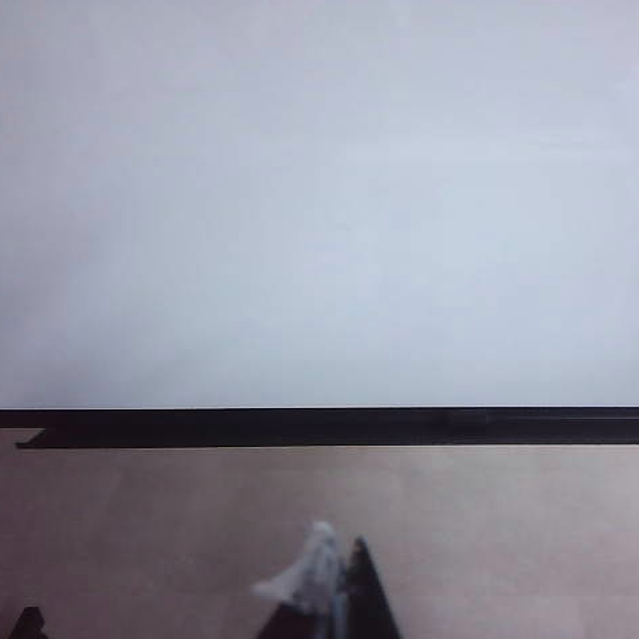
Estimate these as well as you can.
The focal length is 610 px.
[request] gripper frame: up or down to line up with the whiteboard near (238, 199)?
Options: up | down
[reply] down
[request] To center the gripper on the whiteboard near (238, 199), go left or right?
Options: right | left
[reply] left
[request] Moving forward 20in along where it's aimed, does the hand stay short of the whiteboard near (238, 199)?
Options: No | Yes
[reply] No
